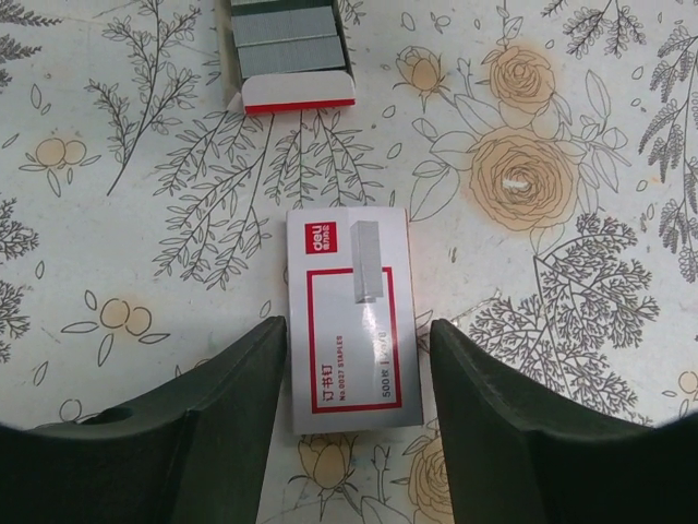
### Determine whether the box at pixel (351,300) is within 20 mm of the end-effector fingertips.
yes

